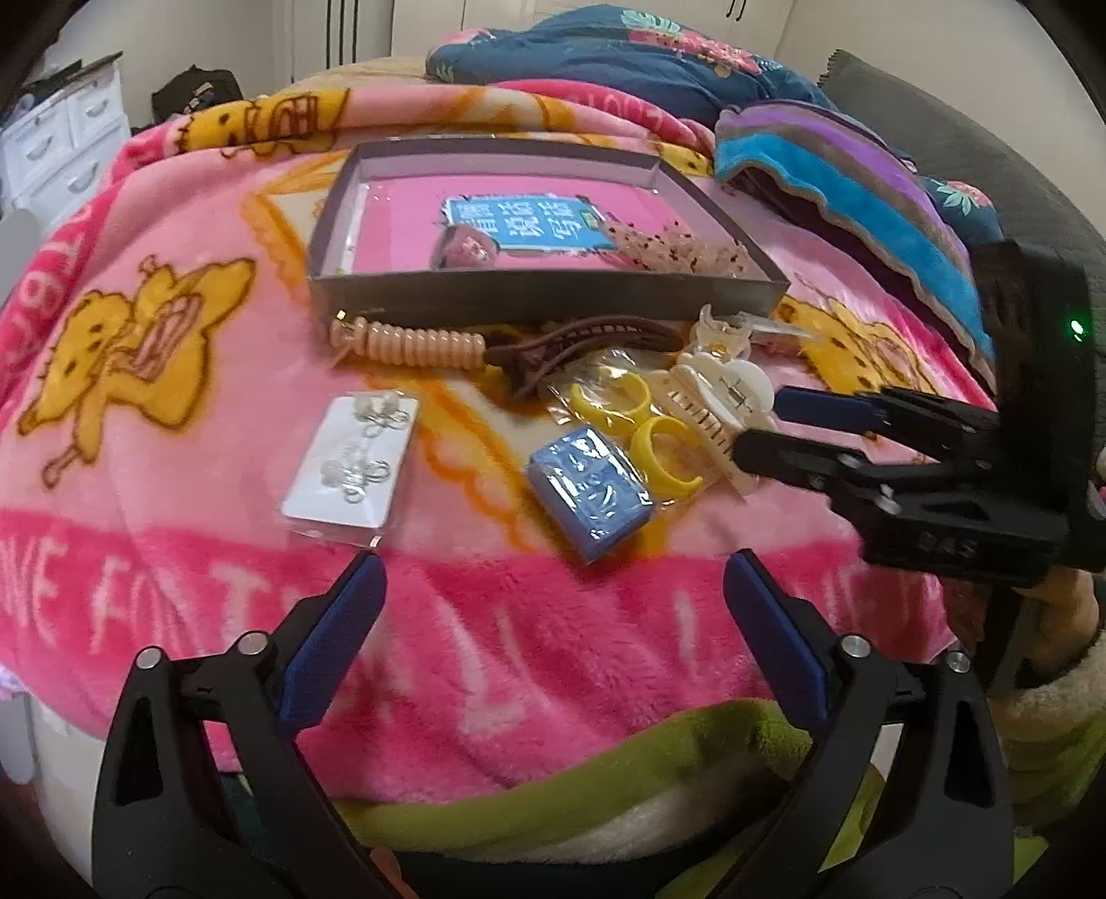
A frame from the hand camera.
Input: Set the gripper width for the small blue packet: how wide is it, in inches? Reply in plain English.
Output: A gripper closing on the small blue packet needs an opening of about 1.4 inches.
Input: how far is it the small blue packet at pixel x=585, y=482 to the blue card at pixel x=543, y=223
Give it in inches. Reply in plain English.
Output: In the real scene, the small blue packet at pixel x=585, y=482 and the blue card at pixel x=543, y=223 are separated by 9.1 inches, point to point.
